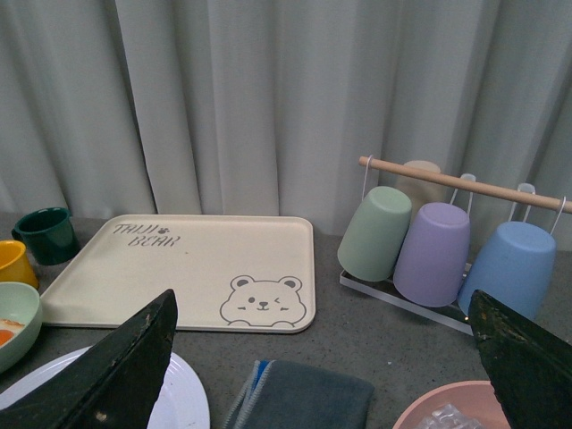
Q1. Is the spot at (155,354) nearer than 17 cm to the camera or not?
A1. yep

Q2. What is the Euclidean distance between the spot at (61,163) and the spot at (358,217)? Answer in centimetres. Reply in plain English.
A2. Around 57.2 cm, point to point.

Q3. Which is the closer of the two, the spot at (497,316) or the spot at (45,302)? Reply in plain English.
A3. The spot at (497,316) is closer.

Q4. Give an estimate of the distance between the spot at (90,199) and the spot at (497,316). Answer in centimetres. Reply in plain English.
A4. The distance is about 75.0 cm.

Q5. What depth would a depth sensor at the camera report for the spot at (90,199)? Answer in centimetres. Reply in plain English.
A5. I'd say 69.4 cm.

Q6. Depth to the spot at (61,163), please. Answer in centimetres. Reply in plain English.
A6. Around 66.6 cm.

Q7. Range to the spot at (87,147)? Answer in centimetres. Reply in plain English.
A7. 61.3 cm from the camera.

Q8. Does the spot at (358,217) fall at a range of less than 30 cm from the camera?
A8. nope

